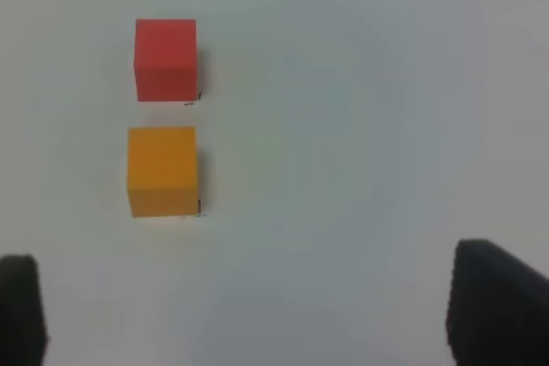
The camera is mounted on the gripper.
L/R offset from the gripper to the red cube at (164, 60)	Left 1.2 inches.
the red cube at (164, 60) along-axis distance ahead of gripper	11.6 inches.
